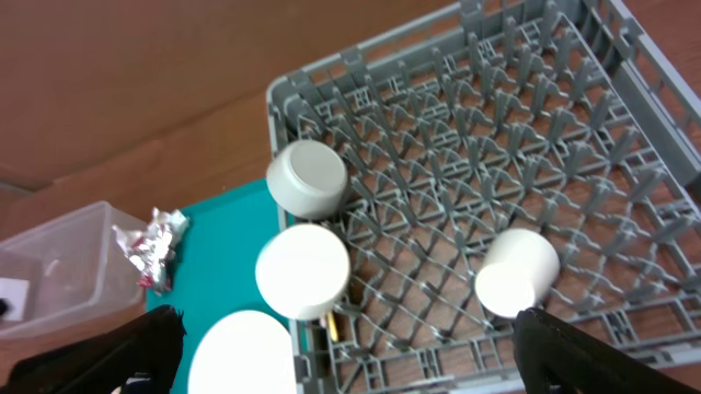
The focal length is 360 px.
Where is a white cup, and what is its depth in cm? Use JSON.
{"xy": [517, 275], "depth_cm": 33.8}
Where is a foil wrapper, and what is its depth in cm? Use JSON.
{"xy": [147, 245], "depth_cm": 60.8}
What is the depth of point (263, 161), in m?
0.67
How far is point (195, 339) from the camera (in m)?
0.57
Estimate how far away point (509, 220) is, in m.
0.47
